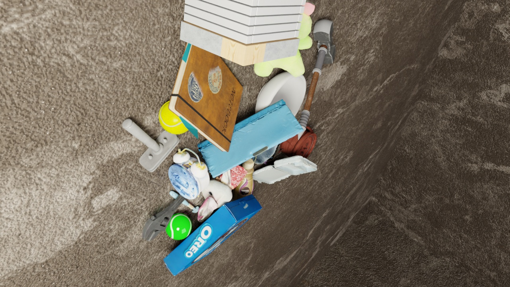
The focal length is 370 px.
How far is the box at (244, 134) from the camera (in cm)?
84.9
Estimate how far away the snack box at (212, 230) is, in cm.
99.2
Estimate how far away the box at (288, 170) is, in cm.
118.5
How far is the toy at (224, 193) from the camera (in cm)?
93.2
